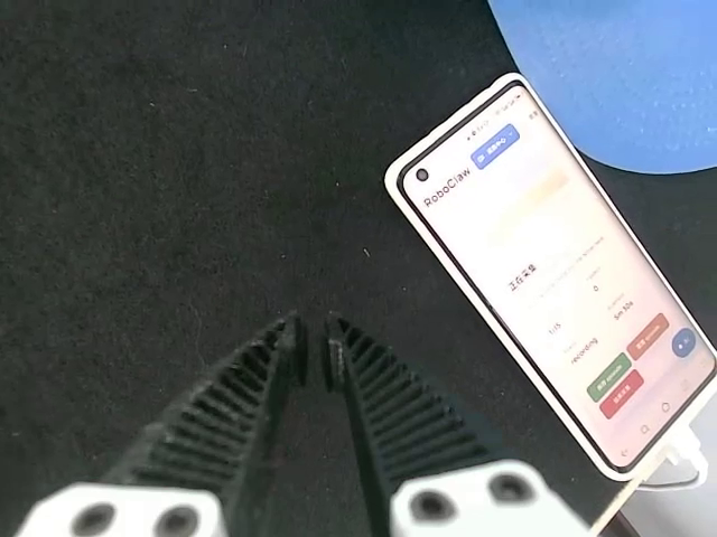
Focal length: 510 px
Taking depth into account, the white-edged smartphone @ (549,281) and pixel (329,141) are 105mm apart.
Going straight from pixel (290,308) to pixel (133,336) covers 54mm.
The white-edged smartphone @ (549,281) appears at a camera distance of 209mm.
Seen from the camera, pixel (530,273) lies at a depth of 207mm.
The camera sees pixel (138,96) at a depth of 179mm.
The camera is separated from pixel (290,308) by 187mm.
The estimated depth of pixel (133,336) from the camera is 175mm.
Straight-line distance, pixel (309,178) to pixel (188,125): 47mm.
